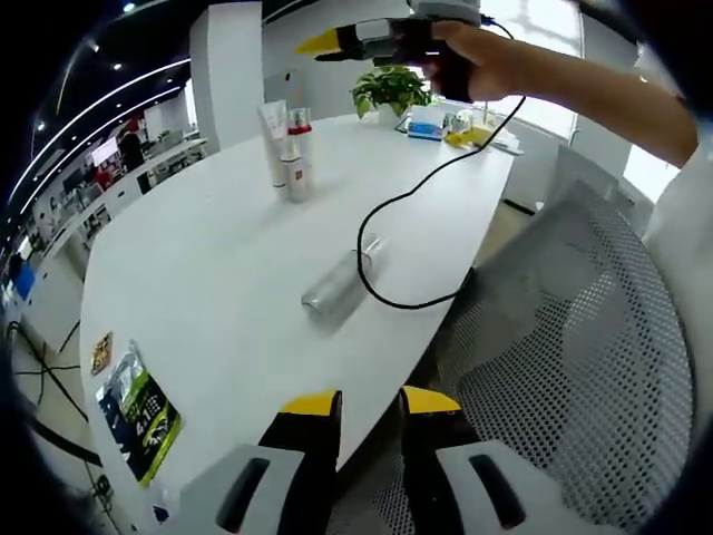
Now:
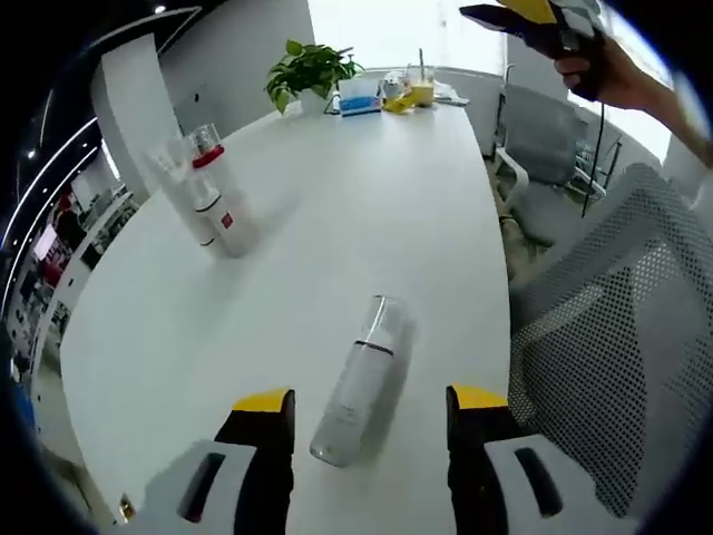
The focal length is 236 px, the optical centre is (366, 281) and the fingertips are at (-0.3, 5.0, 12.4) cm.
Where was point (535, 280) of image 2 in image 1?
[482, 266]
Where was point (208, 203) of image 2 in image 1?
[292, 158]
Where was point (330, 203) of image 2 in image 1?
[373, 189]
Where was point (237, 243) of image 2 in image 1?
[298, 194]
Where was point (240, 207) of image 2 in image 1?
[307, 171]
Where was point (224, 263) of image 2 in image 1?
[283, 204]
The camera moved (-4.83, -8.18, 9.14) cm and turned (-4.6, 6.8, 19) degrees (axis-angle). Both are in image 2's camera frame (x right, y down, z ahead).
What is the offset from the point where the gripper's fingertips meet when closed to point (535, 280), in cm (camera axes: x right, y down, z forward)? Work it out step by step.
Match in image 1: (482, 266)
Lens distortion: too large to triangulate
Depth by eye ≈ 17.3 cm
Right of the camera ≈ 15.2 cm
Down from the camera ≈ -0.1 cm
From the fingertips = (right, down, depth) − fingertips = (15.2, -0.1, 17.3) − (-0.3, 5.0, 12.4) = (15.5, -5.1, 4.9) cm
Between the fingers? no
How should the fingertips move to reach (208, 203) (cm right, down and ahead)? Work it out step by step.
Match in image 1: (292, 158)
Lens distortion: too large to triangulate
Depth by eye ≈ 20.3 cm
Right of the camera ≈ -17.1 cm
Down from the camera ≈ -8.4 cm
From the fingertips = (right, down, depth) − fingertips = (-17.1, -8.4, 20.3) − (-0.3, 5.0, 12.4) = (-16.8, -13.4, 7.9) cm
Between the fingers? no
